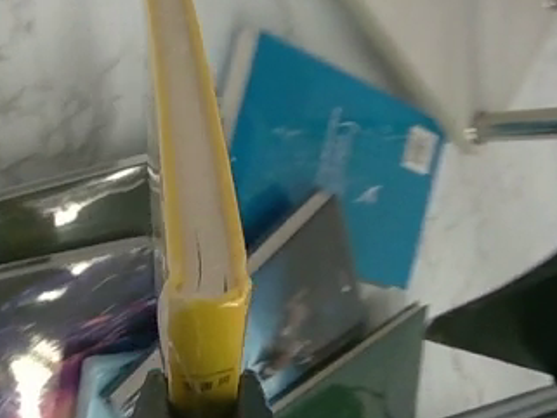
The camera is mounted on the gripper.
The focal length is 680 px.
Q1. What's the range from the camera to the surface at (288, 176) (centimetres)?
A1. Its depth is about 51.8 centimetres.

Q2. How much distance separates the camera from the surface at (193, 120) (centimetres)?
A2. Looks like 12.8 centimetres.

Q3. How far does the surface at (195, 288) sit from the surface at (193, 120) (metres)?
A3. It comes to 0.041 metres.

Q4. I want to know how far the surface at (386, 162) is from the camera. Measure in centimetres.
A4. It's roughly 57.8 centimetres from the lens.

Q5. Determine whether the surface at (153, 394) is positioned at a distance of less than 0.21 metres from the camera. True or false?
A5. True.

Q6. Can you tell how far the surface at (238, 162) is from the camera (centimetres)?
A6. It's 49.0 centimetres away.

